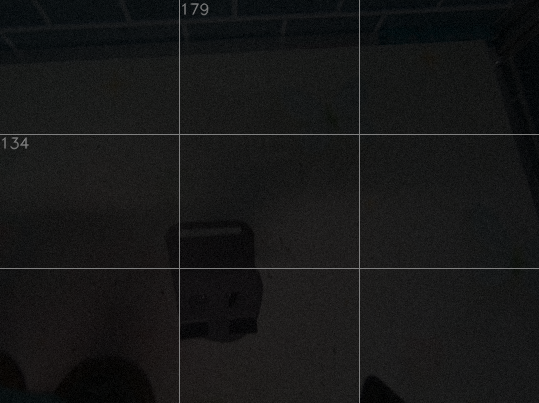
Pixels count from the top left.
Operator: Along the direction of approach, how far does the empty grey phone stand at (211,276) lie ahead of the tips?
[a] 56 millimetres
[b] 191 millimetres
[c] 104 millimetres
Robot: c
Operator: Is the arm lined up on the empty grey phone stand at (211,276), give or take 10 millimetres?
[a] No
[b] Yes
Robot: a
